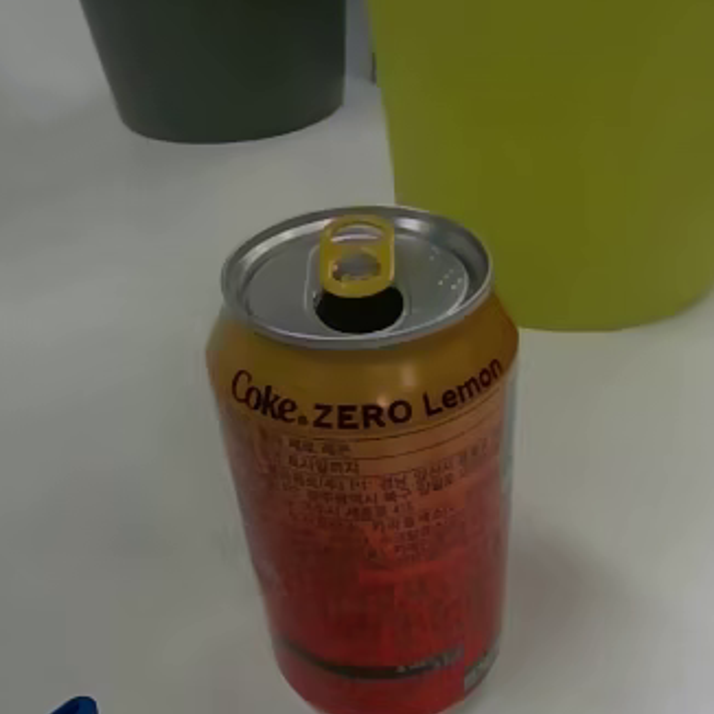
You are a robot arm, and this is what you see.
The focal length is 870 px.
The 3D distance between the can @ (x=366, y=469) and the green bin @ (x=596, y=20) comes to 8.2 inches.
From where the picture was taken, the can @ (x=366, y=469) is about 6.7 inches away.
The real width of the can @ (x=366, y=469) is roughly 2.4 inches.
Seen from the camera, the green bin @ (x=596, y=20) lies at a depth of 11.5 inches.
